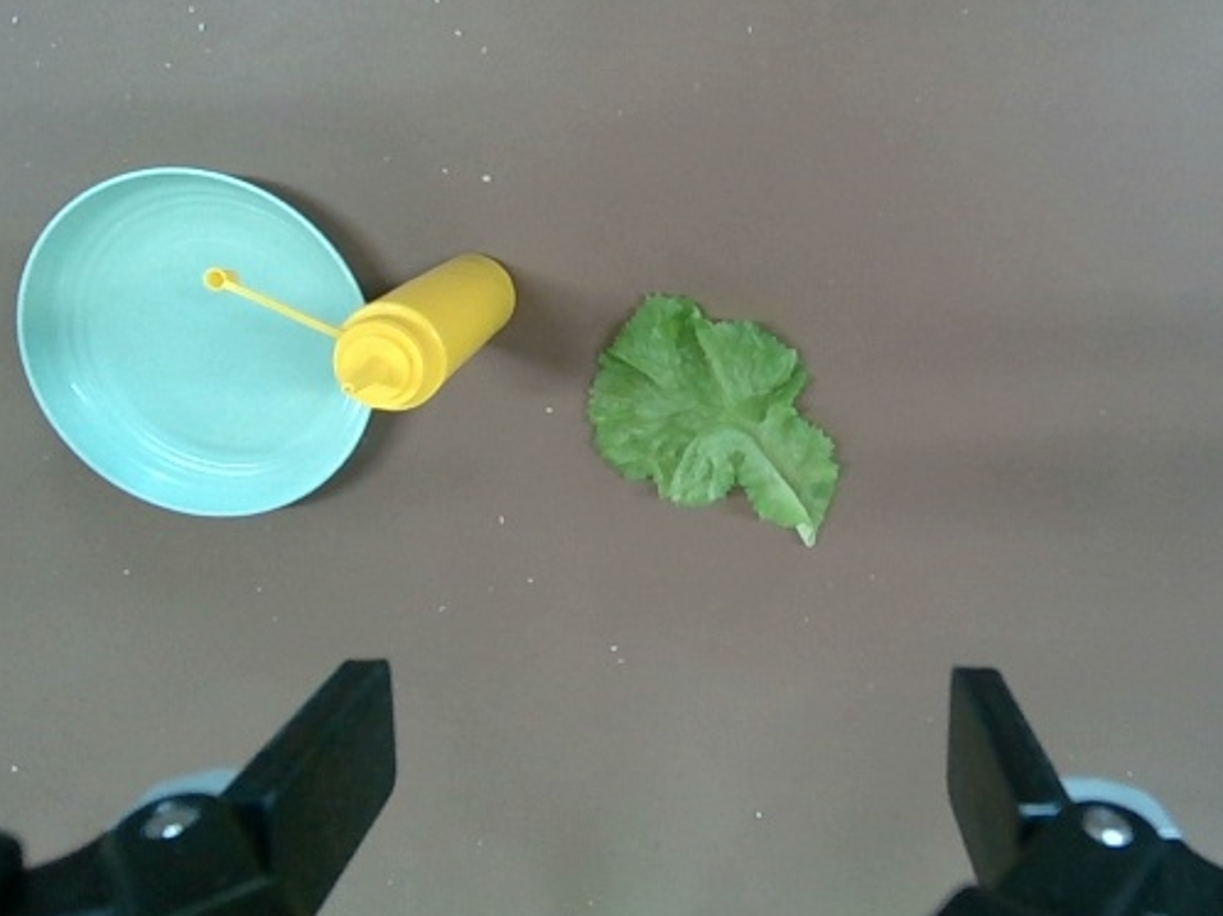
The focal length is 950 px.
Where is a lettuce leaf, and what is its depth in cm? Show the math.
Position in the image: (708, 413)
Endpoints: (597, 369), (837, 458)
Apparent size = sqrt((837 - 597)^2 + (458 - 369)^2) = 256 px
Physical size ≈ 14.7 cm
Distance = focal length * physical size / apparent size = 950 * 14.7 / 256 = 54.6 cm
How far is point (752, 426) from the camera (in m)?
0.55
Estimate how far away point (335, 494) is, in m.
0.57
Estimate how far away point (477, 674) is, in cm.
59.5
